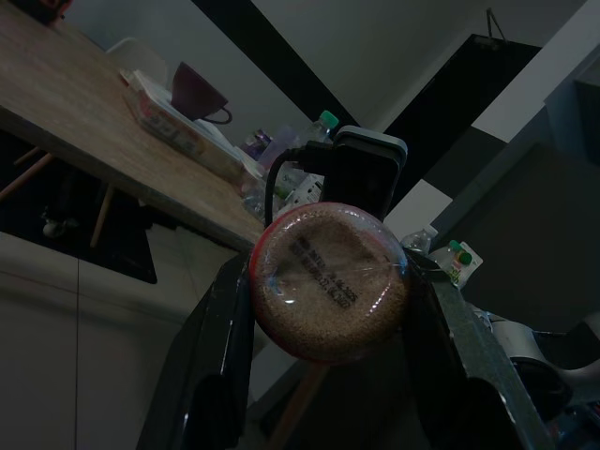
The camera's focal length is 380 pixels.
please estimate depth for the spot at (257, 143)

The distance from the camera to the spot at (257, 143) is 0.918 meters.

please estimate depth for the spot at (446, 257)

The distance from the camera to the spot at (446, 257) is 0.924 meters.

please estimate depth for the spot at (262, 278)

The distance from the camera to the spot at (262, 278) is 0.092 meters.

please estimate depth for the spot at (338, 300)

The distance from the camera to the spot at (338, 300) is 0.091 meters.

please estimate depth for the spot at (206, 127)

The distance from the camera to the spot at (206, 127) is 0.755 meters.

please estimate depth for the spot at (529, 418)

The distance from the camera to the spot at (529, 418) is 0.060 meters.

